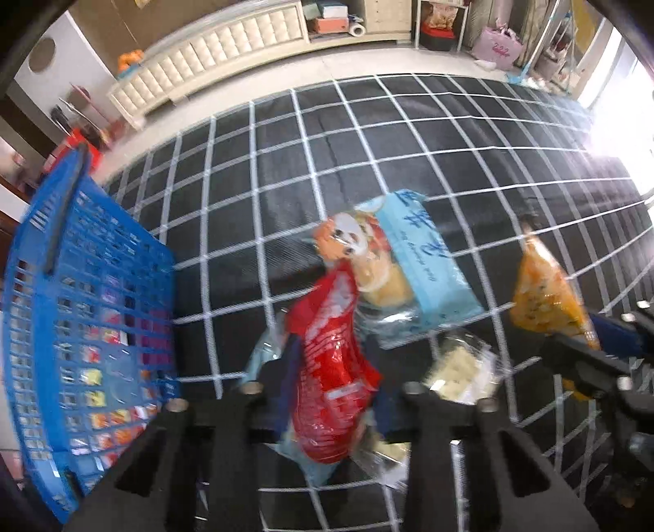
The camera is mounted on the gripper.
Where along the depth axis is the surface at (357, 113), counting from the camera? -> approx. 7.6 inches
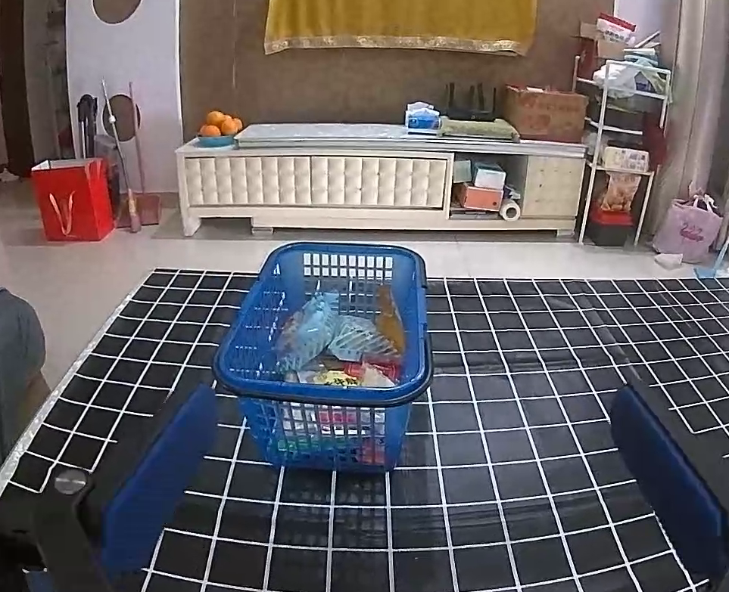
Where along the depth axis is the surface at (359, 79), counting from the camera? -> approx. 72.6 inches
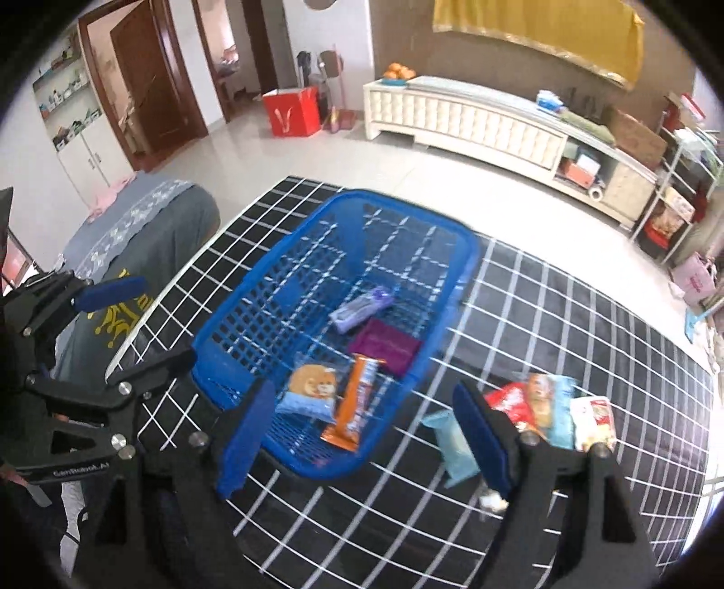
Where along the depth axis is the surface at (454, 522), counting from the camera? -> approx. 8.2 inches
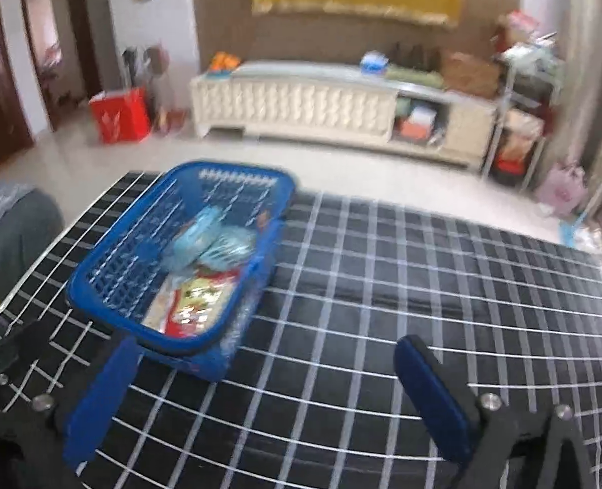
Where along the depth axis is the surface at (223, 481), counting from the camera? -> approx. 8.5 inches
